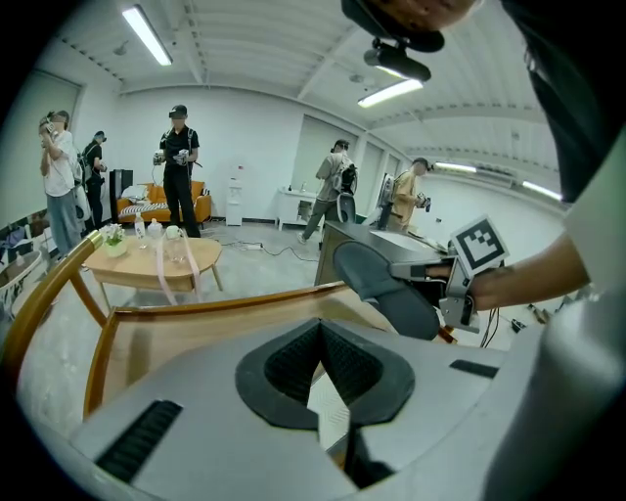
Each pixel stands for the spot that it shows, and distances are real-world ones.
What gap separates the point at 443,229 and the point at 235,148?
604.7 cm

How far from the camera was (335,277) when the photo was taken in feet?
2.339

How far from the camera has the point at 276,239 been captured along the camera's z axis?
2378 millimetres

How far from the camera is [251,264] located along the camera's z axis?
1565 mm

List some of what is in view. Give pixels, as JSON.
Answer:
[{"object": "small oval table", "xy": [156, 259]}]

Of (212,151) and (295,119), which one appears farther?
(295,119)

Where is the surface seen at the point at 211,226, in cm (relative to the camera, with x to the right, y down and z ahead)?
(-188.8, -39.7, 231.5)

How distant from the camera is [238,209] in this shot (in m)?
2.499

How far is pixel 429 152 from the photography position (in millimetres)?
3027

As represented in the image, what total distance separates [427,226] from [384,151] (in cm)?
292.6

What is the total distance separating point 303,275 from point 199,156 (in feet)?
9.442

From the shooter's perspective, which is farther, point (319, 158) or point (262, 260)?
point (319, 158)

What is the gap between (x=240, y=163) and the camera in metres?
2.260

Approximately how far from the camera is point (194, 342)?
0.540 ft

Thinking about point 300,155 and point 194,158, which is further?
point 300,155

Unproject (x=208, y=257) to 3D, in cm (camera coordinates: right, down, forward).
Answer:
(-61.5, 5.2, 73.1)

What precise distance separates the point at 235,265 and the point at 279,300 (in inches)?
56.16

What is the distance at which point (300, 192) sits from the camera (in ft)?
9.509
